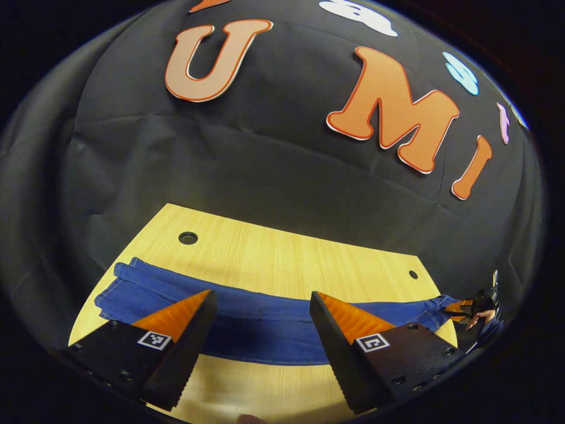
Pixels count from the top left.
From the lens, pixel (213,99) is about 34.3 centimetres away.
distance from pixel (302,288) to pixel (266,340) is roughly 19.2 centimetres
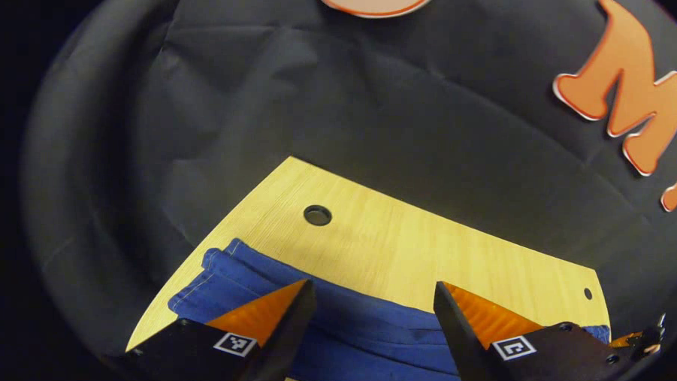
From the lens, pixel (187,299) is about 25.0 centimetres away.
distance from pixel (229,234) to pixel (504,201) is roughly 54.7 centimetres
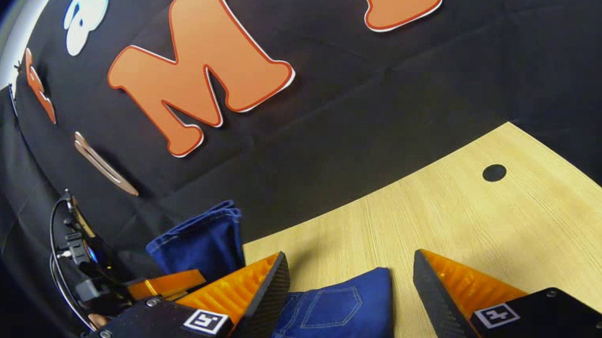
From the lens, pixel (302,126) is about 48.0 centimetres away.
distance from pixel (421,41) to pixel (488,186) is roughly 33.6 centimetres
